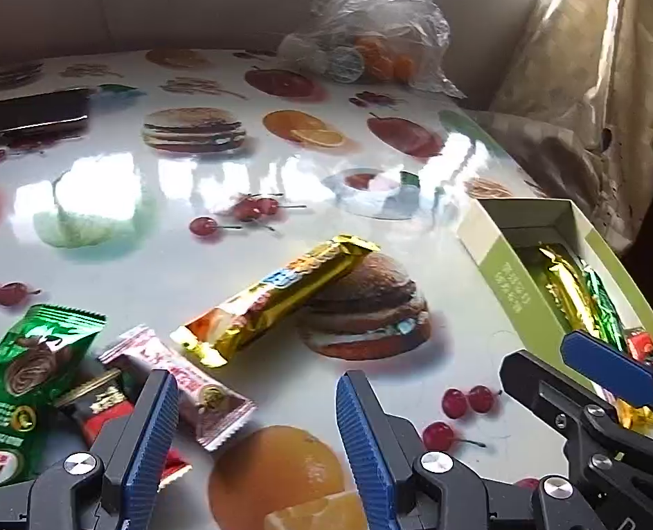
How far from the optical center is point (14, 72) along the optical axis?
0.376 metres

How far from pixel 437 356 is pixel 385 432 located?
172mm

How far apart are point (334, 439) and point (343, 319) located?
7.6 centimetres

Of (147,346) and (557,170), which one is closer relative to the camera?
(147,346)

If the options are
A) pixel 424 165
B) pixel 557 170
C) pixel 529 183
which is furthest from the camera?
pixel 557 170

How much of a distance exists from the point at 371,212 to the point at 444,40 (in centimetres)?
29.4

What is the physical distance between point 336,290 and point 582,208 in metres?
0.626

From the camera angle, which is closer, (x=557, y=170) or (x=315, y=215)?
(x=315, y=215)

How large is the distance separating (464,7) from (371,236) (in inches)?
22.93

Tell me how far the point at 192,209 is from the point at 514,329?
0.245 meters

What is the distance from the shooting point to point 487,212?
0.331 meters

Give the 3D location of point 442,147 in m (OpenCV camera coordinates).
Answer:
(0.132, -0.128, 0.450)

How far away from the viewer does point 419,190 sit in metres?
0.374

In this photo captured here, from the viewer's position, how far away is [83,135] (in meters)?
0.315

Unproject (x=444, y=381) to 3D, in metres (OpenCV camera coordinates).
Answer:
(0.072, 0.068, 0.241)

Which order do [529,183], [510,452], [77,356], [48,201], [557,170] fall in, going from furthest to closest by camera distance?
[557,170] → [529,183] → [48,201] → [510,452] → [77,356]

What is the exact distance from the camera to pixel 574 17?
616mm

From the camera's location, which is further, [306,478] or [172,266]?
[172,266]

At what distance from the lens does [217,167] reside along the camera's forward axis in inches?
12.69

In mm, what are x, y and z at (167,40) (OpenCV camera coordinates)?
(-207, -314, 500)

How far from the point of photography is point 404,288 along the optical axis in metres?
0.284

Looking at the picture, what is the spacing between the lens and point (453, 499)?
0.069m

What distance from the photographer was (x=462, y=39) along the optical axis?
0.676 meters
